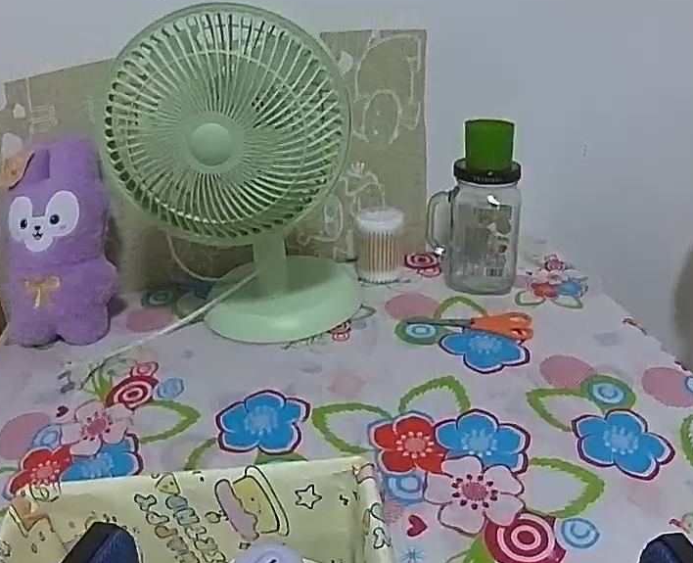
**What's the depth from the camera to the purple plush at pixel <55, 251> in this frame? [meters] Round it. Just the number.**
0.58

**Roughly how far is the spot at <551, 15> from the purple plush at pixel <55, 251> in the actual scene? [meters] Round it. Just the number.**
0.64

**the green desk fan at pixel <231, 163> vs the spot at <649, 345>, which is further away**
spot at <649, 345>

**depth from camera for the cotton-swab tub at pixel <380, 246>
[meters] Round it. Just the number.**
0.68

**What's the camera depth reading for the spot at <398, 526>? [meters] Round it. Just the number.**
0.37

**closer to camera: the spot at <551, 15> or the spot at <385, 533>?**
spot at <385, 533>

